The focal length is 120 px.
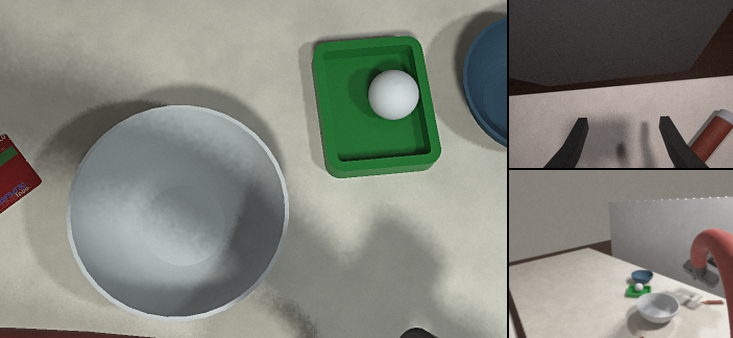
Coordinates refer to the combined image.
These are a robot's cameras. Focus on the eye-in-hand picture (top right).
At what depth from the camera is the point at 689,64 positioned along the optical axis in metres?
0.87

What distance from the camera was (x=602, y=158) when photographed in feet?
0.52

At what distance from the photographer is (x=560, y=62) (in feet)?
2.53

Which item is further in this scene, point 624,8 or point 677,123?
point 624,8

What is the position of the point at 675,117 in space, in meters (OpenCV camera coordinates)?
(0.064, 0.039, 0.145)

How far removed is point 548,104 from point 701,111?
0.22 m

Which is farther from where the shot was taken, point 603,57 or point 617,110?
point 603,57

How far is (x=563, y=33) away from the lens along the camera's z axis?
1.628ft

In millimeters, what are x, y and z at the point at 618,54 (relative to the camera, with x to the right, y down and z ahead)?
(-13, -164, 692)

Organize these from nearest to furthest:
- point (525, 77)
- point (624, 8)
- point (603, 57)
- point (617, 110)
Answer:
point (617, 110), point (624, 8), point (603, 57), point (525, 77)

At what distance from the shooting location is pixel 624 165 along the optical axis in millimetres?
150

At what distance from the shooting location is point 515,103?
22.6 cm

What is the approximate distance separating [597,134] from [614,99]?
0.05m

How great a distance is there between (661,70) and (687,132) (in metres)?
0.91

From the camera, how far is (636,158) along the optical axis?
0.486 ft

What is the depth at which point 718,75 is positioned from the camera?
944 mm

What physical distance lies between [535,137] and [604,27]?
41.1cm
